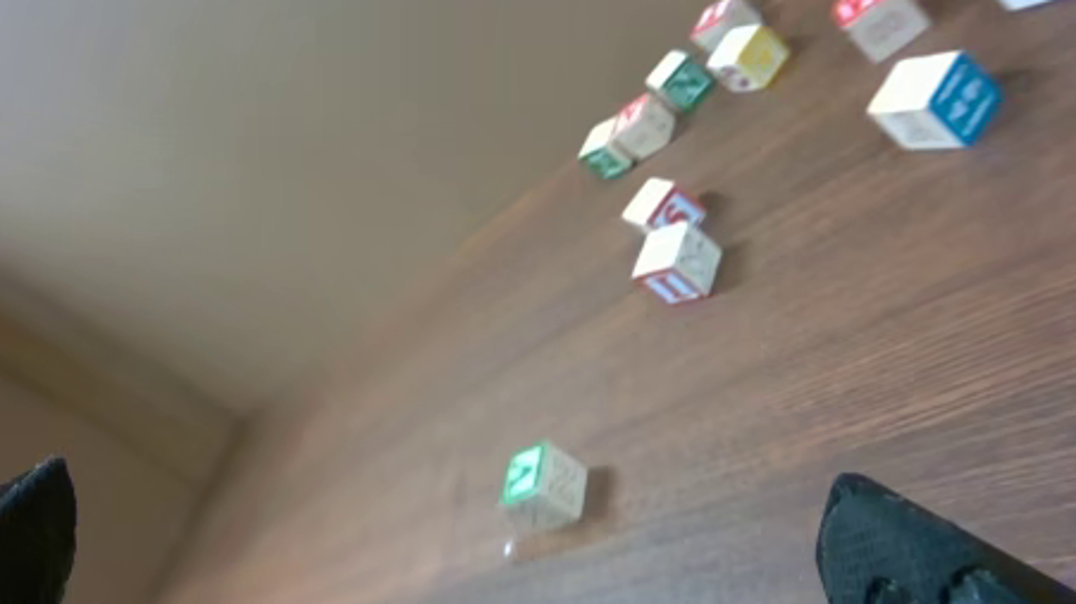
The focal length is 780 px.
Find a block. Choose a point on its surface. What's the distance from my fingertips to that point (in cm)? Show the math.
Where the fingertips would meet: at (446, 509), depth ≈ 9.5 cm
Block: at (936, 103), depth ≈ 31.6 cm
Forward = object depth - fingertip depth = 31.6 - 9.5 = 22.1 cm
Right of the fingertips ≈ 20.1 cm
Down from the fingertips ≈ -8.5 cm
Straight-line distance = √(forward² + right² + down²) = √(22.1² + 20.1² + (-8.5)²) = 31.1 cm
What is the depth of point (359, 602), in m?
0.514
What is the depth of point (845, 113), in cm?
40.4
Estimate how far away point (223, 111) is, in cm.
76.4
